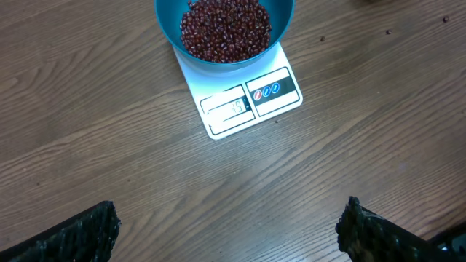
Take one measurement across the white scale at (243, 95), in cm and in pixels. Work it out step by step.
Physical span: about 15.2 cm
Edges: (192, 96), (286, 58)
Span in pixels = sqrt((286 - 192)^2 + (96 - 58)^2) = 101 px
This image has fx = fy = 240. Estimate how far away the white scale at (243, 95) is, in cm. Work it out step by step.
Distance = focal length * physical span / span in pixels = 240 * 15.2 / 101 = 36.1 cm
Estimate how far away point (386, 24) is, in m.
0.388
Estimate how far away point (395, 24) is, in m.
0.388
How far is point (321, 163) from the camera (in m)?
0.360
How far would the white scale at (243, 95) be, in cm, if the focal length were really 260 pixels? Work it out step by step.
Distance = focal length * physical span / span in pixels = 260 * 15.2 / 101 = 39.1 cm
